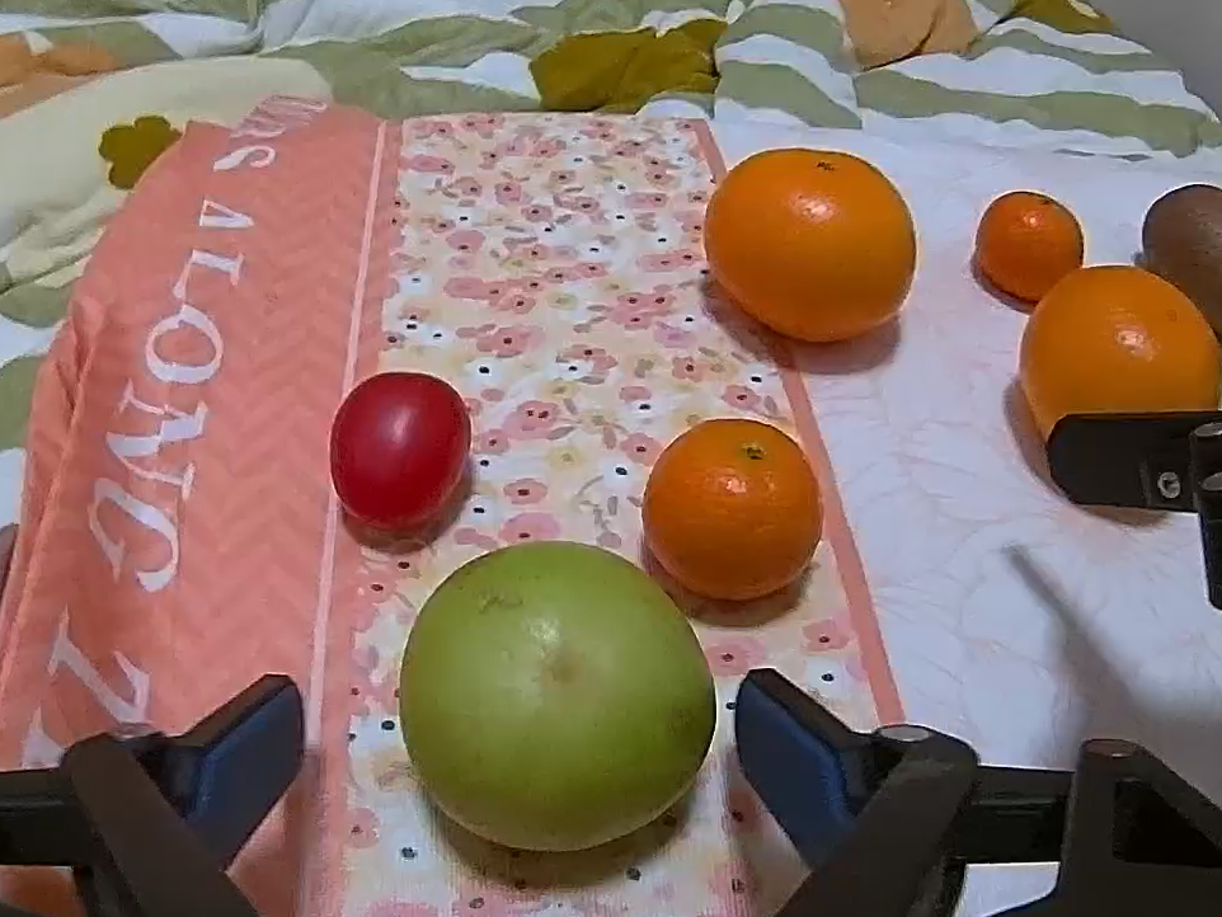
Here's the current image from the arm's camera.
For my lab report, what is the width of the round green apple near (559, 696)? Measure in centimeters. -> 5.0 centimeters
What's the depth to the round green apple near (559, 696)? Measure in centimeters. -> 13.4 centimeters
